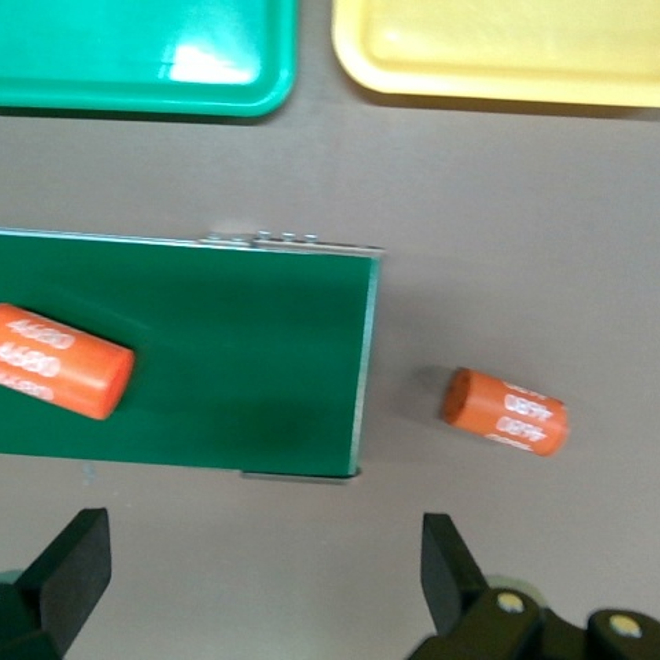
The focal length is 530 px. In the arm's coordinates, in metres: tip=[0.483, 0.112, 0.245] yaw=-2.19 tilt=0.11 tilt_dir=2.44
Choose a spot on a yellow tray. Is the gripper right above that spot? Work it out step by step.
Yellow tray: pixel (655, 54)
Where the gripper would land: (288, 360)
Gap right in the image ≈ 0.249 m
Gap up in the image ≈ 0.195 m
Image right, in the arm's axes = (cos(yaw), sin(yaw)) = (cos(-2.19), sin(-2.19)) = (-0.580, -0.814)
Image up, in the arm's axes = (-sin(yaw), cos(yaw)) = (0.814, -0.580)
Move = gap right × image right + gap up × image up = 0.249 × (-0.580, -0.814) + 0.195 × (0.814, -0.580) = (0.014, -0.316) m
New position = tip + move = (0.483, 0.112) + (0.014, -0.316) = (0.497, -0.204) m
Length of the move = √(0.014² + (-0.316)²) = 0.316 m
Lined up (within 0.02 m)? 0.316 ≥ 0.02, so no
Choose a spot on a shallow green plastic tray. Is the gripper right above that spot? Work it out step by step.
Shallow green plastic tray: pixel (135, 55)
Where the gripper would land: (288, 360)
Gap right in the image ≈ -0.102 m
Gap up in the image ≈ 0.198 m
Image right, in the arm's axes = (cos(yaw), sin(yaw)) = (cos(-2.19), sin(-2.19)) = (-0.580, -0.814)
Image up, in the arm's axes = (-sin(yaw), cos(yaw)) = (0.814, -0.580)
Move = gap right × image right + gap up × image up = -0.102 × (-0.580, -0.814) + 0.198 × (0.814, -0.580) = (0.220, -0.032) m
New position = tip + move = (0.483, 0.112) + (0.220, -0.032) = (0.703, 0.080) m
Length of the move = √(0.220² + (-0.032)²) = 0.222 m
Lined up (within 0.02 m)? 0.222 ≥ 0.02, so no
